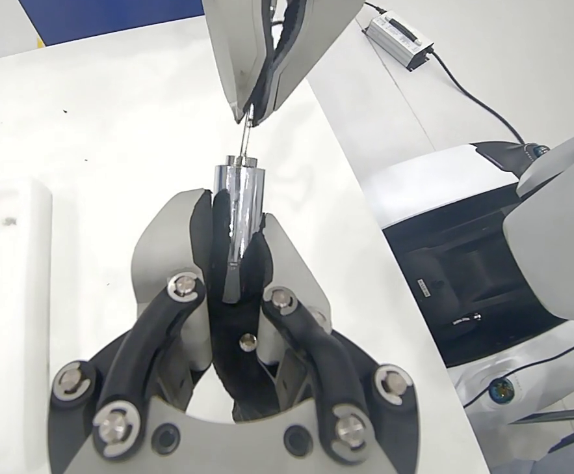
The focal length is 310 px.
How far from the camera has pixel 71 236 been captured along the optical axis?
13.28 inches

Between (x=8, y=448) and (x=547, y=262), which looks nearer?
(x=8, y=448)

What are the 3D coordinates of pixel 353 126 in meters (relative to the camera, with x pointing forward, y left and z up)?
(1.225, -0.256, 0.423)

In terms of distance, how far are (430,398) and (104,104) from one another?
0.55m

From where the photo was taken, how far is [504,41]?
153.9 centimetres

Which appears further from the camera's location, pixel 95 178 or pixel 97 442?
pixel 95 178

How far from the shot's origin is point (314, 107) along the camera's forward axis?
45.5cm

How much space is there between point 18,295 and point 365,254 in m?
0.39

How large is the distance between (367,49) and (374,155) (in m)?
0.54

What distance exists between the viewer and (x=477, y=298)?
761 millimetres

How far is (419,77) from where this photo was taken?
136.1 cm

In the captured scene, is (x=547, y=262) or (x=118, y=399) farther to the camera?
(x=547, y=262)

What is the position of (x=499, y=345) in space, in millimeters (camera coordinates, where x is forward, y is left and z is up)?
(682, -422, -215)

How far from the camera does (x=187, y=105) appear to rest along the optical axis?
42.1cm

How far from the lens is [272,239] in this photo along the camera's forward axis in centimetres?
11.1

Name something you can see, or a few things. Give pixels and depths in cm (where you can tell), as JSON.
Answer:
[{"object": "lock", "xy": [240, 195], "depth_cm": 10.9}, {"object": "key", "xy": [244, 133]}]

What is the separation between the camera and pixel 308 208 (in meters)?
0.40
